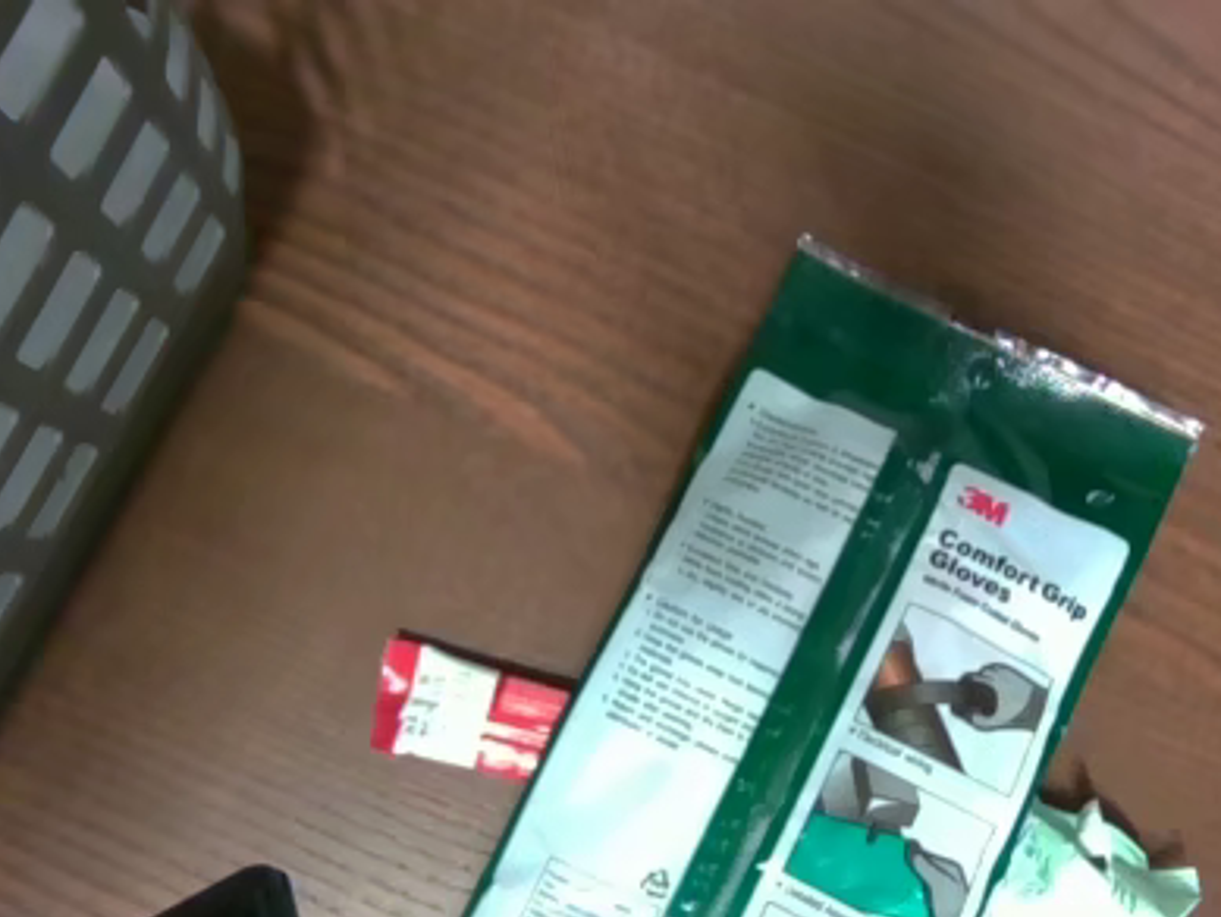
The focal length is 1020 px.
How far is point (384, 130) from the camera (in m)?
0.327
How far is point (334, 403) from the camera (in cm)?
31.5
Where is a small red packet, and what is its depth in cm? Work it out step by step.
Location: (472, 708)
Endpoints: (377, 688), (546, 738)
Size in pixels = sqrt((546 - 377)^2 + (738 - 688)^2) = 176 px
Actual size: about 5.2 cm
Distance from the camera = focal length * actual size / size in pixels = 1020 * 5.2 / 176 = 30.1 cm
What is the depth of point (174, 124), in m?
0.222
